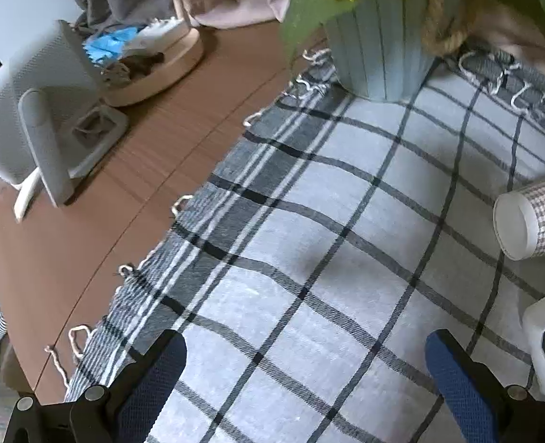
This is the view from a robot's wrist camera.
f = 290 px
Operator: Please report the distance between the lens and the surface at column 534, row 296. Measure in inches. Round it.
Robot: around 6 inches
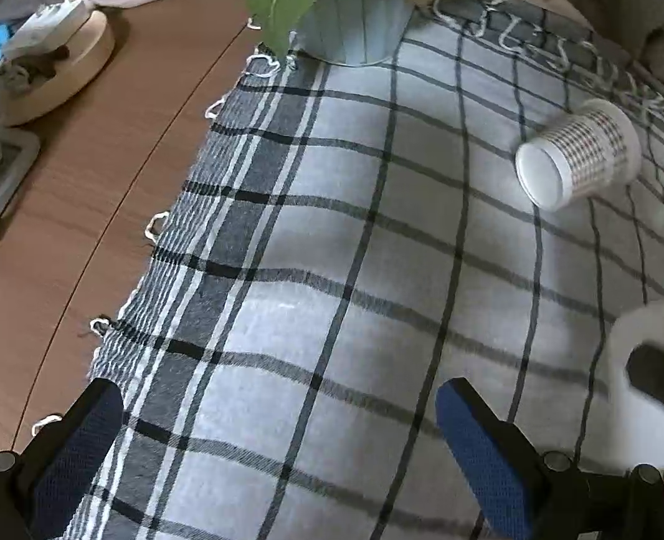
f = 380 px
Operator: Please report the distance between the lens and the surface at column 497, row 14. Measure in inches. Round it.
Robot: around 13 inches
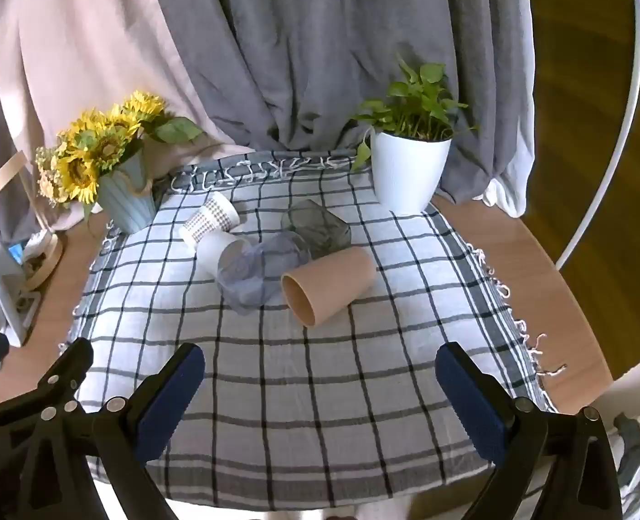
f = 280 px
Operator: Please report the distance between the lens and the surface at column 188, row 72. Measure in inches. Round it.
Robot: around 19 inches
